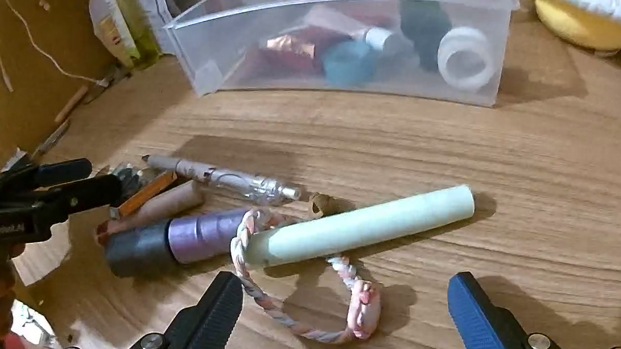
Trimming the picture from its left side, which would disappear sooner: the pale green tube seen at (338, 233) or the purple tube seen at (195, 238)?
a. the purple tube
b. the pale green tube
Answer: a
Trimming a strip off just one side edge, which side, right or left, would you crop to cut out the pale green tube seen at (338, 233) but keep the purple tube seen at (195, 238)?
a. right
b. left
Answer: a
